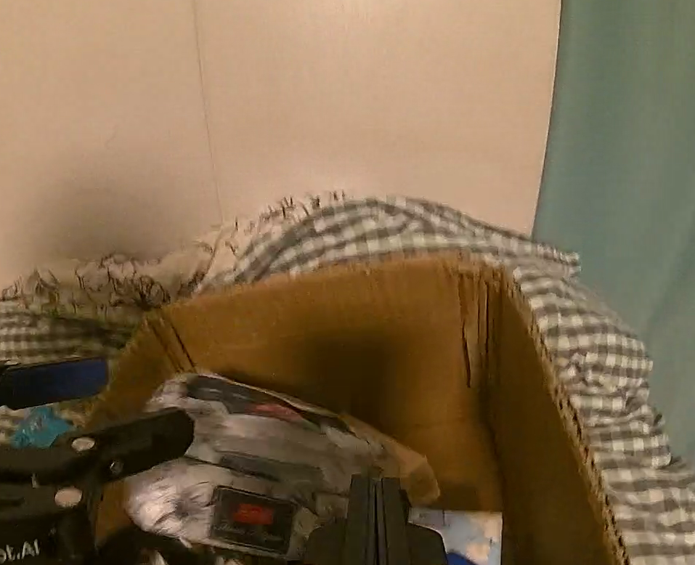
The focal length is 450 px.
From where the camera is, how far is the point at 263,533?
15.9 centimetres

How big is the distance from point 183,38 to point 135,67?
0.161 ft

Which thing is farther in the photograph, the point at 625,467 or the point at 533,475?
the point at 625,467

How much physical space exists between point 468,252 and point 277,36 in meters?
0.232

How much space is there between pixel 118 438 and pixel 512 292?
7.13 inches

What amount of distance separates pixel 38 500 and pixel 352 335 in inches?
7.38

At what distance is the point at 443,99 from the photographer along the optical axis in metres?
0.353

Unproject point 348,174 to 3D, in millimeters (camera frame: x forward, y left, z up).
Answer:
(386, -1, 95)

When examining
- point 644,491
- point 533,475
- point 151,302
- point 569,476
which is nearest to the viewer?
point 569,476

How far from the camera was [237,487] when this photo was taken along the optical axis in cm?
16.9

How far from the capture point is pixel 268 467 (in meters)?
0.175

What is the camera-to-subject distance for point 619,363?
1.010 ft

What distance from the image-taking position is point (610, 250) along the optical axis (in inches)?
16.69

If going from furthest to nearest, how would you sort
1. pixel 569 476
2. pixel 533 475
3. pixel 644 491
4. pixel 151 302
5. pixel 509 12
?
pixel 151 302, pixel 509 12, pixel 644 491, pixel 533 475, pixel 569 476

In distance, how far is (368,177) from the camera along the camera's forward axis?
0.387 meters

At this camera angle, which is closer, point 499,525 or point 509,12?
point 499,525

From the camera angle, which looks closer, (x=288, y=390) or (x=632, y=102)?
(x=288, y=390)

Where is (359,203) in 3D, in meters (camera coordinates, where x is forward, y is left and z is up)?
(0.360, -0.009, 0.064)

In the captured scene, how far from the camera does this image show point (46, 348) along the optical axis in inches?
15.27

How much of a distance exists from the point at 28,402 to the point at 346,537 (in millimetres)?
163

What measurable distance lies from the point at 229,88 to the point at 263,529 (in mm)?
330

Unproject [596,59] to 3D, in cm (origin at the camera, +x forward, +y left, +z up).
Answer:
(32.1, -21.3, 21.2)

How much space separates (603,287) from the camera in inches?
17.67
